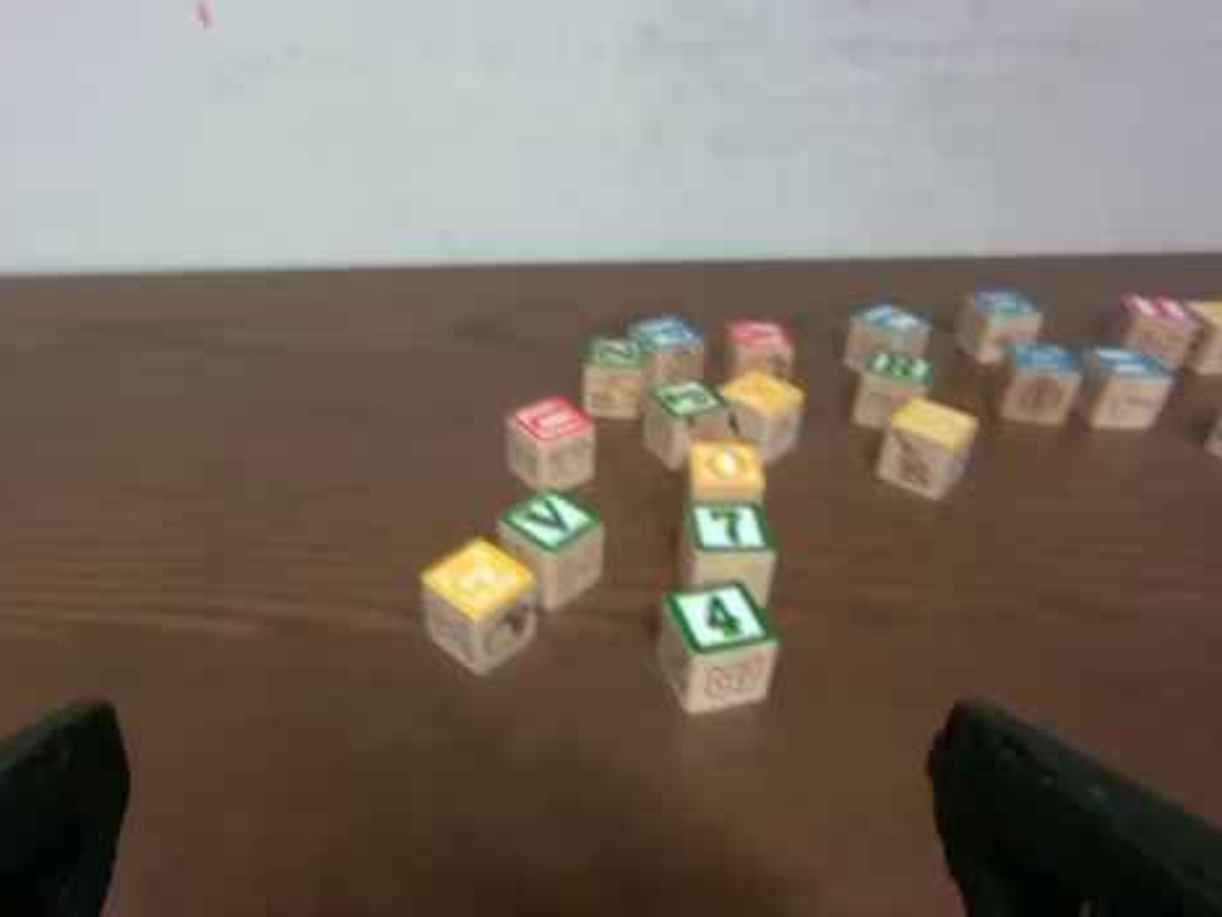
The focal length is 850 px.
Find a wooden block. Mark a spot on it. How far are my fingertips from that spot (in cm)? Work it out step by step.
Where the fingertips would meet: at (513, 748), depth ≈ 9.5 cm
Wooden block: at (478, 582), depth ≈ 30.1 cm
Forward = object depth - fingertip depth = 30.1 - 9.5 = 20.6 cm
Right of the fingertips ≈ -1.5 cm
Down from the fingertips ≈ 1.4 cm
Distance = √(forward² + right² + down²) = √(20.6² + (-1.5)² + 1.4²) = 20.7 cm
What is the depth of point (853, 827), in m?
0.26
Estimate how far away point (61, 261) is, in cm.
61.4
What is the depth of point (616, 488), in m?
0.39
